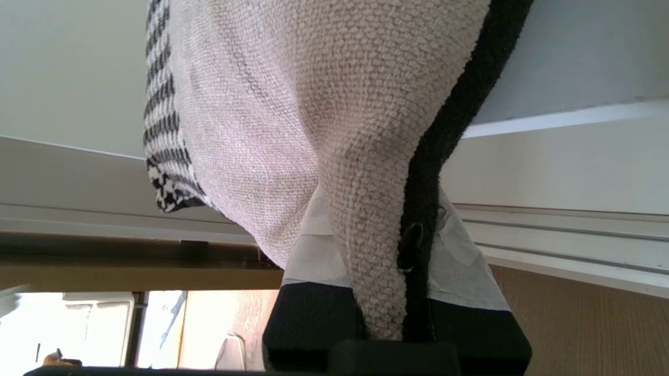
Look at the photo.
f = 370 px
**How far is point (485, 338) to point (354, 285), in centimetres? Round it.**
about 3 cm

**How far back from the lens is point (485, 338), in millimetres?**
about 71 mm

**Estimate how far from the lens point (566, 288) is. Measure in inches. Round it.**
about 21 in

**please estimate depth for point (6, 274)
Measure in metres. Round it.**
about 0.55 m

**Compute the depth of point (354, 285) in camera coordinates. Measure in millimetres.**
about 80 mm

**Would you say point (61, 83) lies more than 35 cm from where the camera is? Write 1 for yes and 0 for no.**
1

